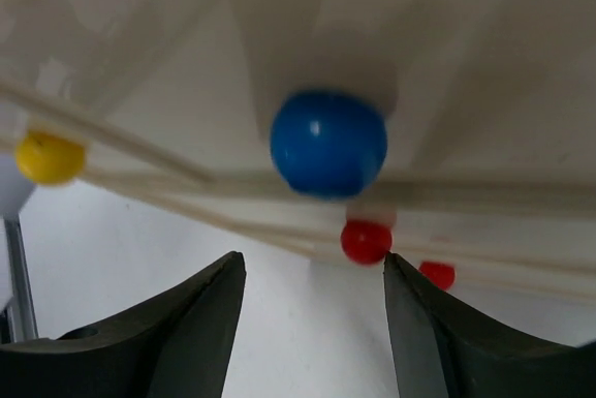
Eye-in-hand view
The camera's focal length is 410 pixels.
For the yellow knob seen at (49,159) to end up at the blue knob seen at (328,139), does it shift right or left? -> Right
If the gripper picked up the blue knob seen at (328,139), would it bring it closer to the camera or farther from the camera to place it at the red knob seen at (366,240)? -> Farther
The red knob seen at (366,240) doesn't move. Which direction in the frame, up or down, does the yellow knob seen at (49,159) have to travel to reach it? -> Down
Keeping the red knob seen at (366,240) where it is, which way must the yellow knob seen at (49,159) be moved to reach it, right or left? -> Right
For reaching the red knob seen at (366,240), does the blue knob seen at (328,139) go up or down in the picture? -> Down
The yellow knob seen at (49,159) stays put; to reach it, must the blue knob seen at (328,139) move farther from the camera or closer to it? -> Farther
